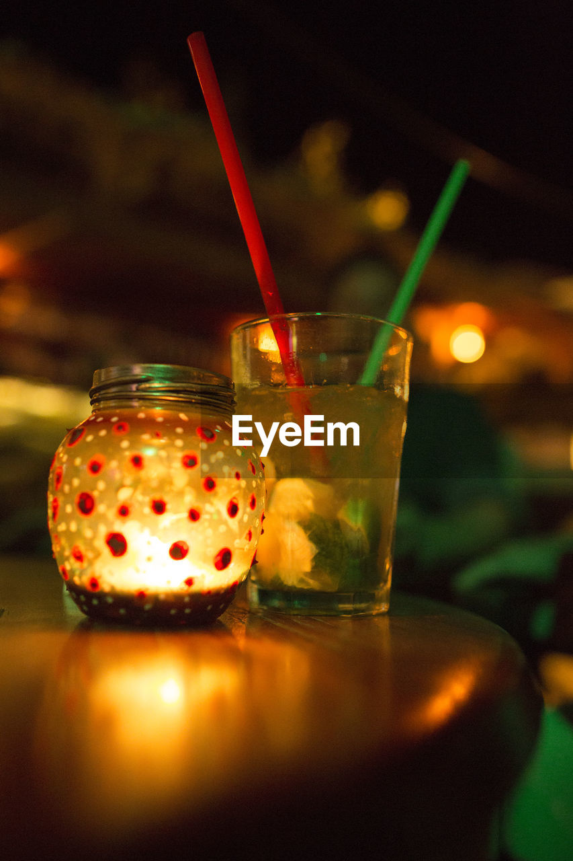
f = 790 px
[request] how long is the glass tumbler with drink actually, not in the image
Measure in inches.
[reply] About 4.0 in
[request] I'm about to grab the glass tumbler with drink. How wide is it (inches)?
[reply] About 2.2 in
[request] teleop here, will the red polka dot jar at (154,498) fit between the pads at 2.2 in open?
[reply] No
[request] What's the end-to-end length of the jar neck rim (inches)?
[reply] About 1.7 in
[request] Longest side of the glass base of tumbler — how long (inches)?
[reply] About 1.8 in
